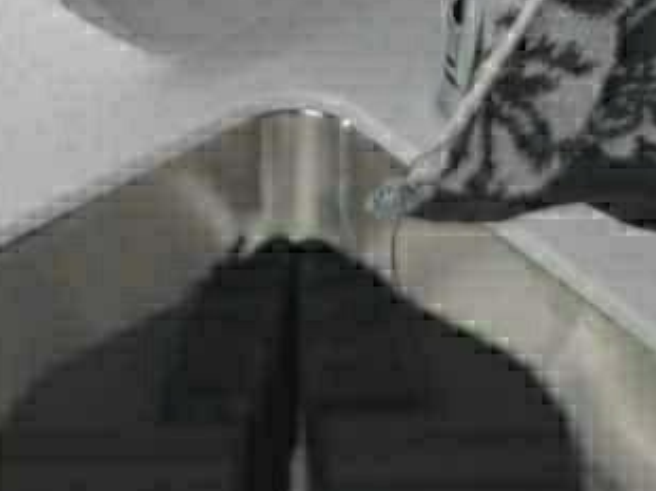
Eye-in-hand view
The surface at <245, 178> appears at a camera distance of 61 cm.
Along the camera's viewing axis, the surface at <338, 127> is 61 cm out.
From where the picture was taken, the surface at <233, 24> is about 66 cm away.
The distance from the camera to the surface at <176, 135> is 60 cm.
